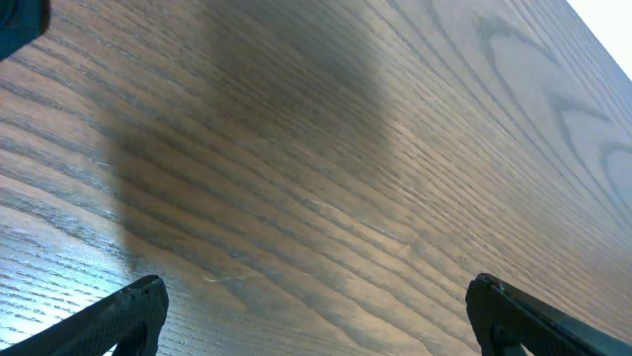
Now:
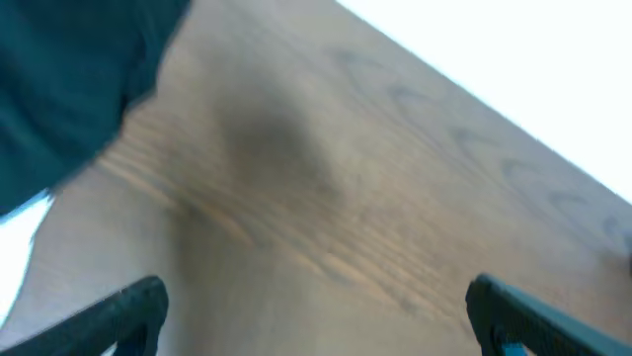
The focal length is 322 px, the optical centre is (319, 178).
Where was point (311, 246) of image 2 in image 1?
[337, 302]
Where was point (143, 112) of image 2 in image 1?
[26, 67]
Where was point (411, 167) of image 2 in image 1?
[490, 161]
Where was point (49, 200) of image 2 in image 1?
out of view
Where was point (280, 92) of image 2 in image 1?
[306, 26]
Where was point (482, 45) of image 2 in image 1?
out of view
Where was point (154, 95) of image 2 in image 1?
[49, 27]
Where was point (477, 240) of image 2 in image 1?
[552, 264]
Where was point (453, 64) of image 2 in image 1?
out of view
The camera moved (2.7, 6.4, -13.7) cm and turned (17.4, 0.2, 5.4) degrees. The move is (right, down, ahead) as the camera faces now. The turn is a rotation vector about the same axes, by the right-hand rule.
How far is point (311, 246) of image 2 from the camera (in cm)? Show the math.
In image 1: (337, 302)
Lens distortion: small
With the camera's turn undone = (337, 302) rotated by (-17.4, -0.2, -5.4) degrees = (358, 431)
Shift in y = 431 − 246 = 185 px
Pixels from centre = 431 − 178 = 253 px
Depth = (focal length × move down − pixels from centre × move ahead) ÷ shift = (322 × 6.4 − 253 × (-13.7)) ÷ 185 = (2060.8 − (-3466.1)) ÷ 185 = 5526.9 ÷ 185 = 29.9 cm
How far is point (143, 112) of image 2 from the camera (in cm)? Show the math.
In image 1: (26, 67)
Lens distortion: small
With the camera's turn undone = (26, 67) rotated by (-17.4, -0.2, -5.4) degrees = (32, 195)
Shift in x = 32 − 143 = -111 px
Pixels from centre = 32 − 319 = -287 px
Depth = (focal length × move right − pixels from centre × move ahead) ÷ shift = (322 × 2.7 − (-287) × (-13.7)) ÷ (-111) = (869.4 − 3931.9) ÷ (-111) = -3062.5 ÷ (-111) = 27.6 cm
